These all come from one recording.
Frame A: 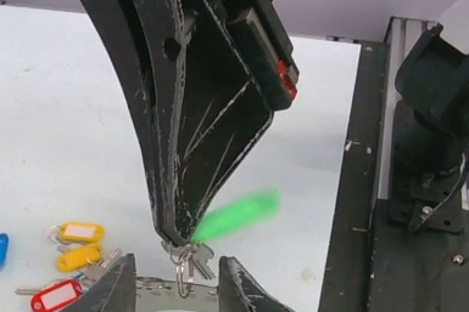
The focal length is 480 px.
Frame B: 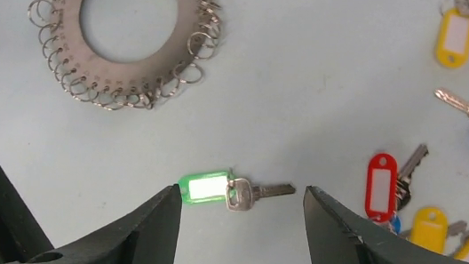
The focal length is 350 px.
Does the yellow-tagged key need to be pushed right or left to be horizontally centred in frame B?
left

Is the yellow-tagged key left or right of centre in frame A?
left

